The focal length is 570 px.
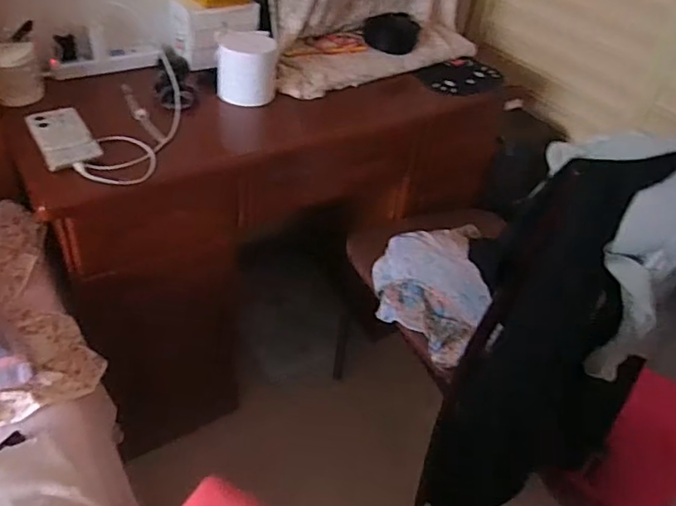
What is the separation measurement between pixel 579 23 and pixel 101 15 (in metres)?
1.193

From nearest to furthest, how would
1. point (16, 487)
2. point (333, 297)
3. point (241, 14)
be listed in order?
point (16, 487) < point (241, 14) < point (333, 297)

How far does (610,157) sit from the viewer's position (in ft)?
2.128

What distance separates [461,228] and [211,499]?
1126 mm

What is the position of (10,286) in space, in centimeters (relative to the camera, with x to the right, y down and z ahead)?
(-49.6, 4.9, 85.8)

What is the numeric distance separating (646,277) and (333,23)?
0.910 metres

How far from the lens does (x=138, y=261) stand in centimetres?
111.5

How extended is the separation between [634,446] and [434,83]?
34.58 inches

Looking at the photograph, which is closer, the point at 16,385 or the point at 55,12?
the point at 16,385

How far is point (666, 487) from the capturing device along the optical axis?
48.83 inches

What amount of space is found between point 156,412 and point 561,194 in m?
0.938

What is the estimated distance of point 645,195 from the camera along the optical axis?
1.992ft

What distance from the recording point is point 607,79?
1.460m

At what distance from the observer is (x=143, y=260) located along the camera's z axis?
1117mm

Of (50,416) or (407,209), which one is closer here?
(50,416)

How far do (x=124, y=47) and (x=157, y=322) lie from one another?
57.2cm

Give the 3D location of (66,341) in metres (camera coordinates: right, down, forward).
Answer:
(-0.391, 0.125, 0.826)

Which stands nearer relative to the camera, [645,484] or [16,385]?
[16,385]

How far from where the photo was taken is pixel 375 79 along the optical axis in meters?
1.200

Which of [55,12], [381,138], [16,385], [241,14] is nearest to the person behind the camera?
[16,385]

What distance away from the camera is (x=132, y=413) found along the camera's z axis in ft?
3.911

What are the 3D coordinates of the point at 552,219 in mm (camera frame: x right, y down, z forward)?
(261, -44, 696)

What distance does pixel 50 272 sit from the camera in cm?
92.9
